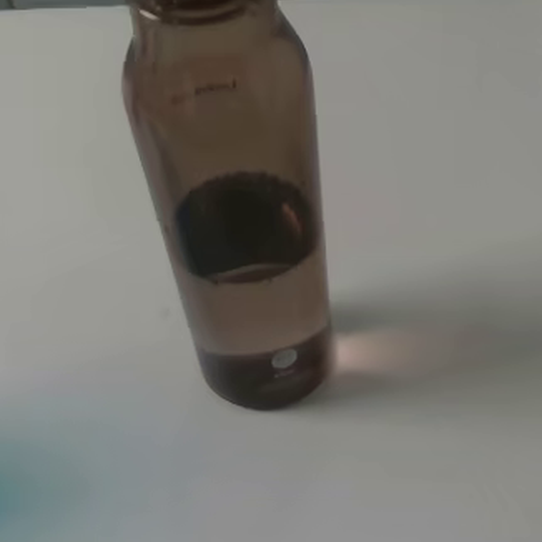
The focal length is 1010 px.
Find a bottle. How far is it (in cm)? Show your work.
Pixel: (226, 167)
Edge pixels: (141, 161), (316, 148)
Size in the image = sqrt((316 - 141)**2 + (161 - 148)**2) = 175 px
Actual size ~ 6.0 cm
Depth = focal length * actual size / size in the image = 1010 * 6.0 / 175 = 34.6 cm
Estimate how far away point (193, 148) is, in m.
0.33
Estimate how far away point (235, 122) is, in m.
0.33
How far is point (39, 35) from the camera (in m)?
0.62
